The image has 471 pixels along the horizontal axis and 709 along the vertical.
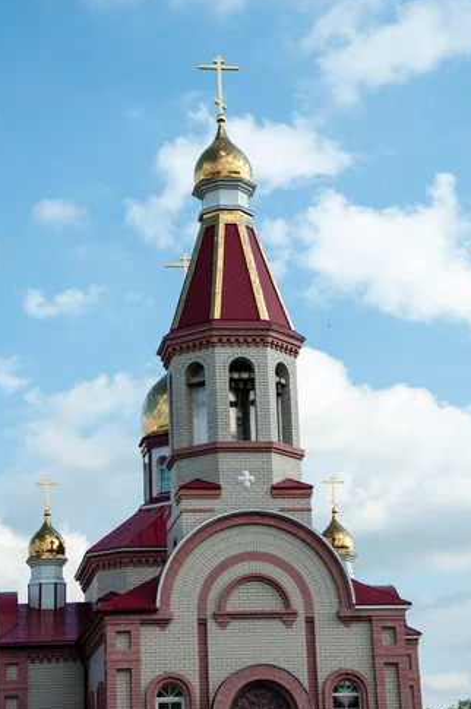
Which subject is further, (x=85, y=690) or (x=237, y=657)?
(x=85, y=690)

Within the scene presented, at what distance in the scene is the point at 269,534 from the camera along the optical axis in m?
20.7

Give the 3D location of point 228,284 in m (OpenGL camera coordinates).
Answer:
(-0.13, 1.37, -22.73)

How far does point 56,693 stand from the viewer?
2563cm

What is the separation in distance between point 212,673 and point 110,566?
7039 mm

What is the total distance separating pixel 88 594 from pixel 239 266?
10.00 meters

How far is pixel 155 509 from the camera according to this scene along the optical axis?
97.1ft

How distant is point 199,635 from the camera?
20105mm

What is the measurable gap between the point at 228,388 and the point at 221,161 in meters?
4.97

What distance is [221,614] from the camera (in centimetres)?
2018

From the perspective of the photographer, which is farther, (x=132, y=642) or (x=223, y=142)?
(x=223, y=142)

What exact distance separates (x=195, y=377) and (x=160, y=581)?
4146mm

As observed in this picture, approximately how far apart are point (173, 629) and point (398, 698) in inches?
162

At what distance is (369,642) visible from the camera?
20.6m

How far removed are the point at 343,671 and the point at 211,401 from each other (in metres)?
5.40

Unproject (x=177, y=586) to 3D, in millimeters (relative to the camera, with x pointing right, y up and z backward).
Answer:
(-1004, -4042, -20234)

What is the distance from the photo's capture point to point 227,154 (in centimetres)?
2392

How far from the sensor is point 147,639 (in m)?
19.9

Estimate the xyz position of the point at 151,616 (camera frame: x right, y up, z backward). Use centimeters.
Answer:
(-144, -448, -1994)

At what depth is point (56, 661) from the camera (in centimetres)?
2588

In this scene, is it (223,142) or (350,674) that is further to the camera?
(223,142)
